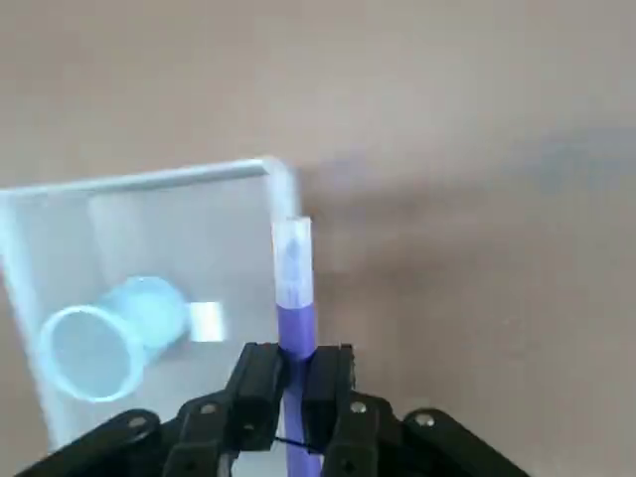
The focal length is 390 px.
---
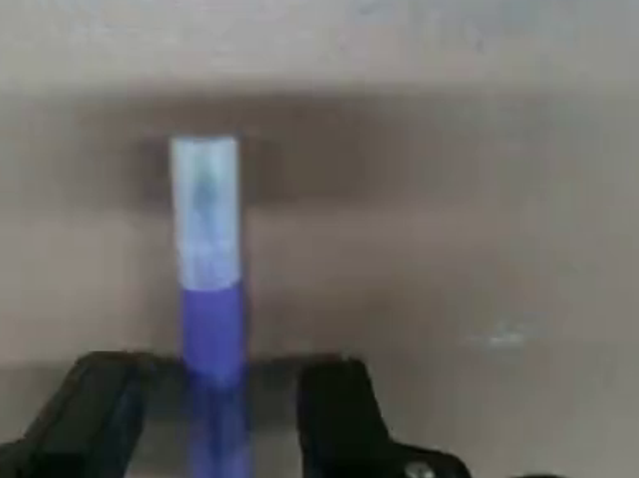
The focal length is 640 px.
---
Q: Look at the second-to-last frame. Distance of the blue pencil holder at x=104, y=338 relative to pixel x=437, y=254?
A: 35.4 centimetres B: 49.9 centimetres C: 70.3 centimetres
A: A
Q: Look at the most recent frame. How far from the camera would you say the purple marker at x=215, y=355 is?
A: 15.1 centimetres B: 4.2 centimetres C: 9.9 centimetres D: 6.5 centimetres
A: A
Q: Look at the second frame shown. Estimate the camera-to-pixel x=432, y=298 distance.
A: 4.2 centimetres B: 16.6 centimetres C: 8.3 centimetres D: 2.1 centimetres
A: B
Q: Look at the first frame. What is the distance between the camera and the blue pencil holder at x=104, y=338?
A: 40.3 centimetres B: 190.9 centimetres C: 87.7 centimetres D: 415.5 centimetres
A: A
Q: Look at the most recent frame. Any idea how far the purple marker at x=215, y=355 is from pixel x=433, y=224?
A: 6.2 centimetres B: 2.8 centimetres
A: A
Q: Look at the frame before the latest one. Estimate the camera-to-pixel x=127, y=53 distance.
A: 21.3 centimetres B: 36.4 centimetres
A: B
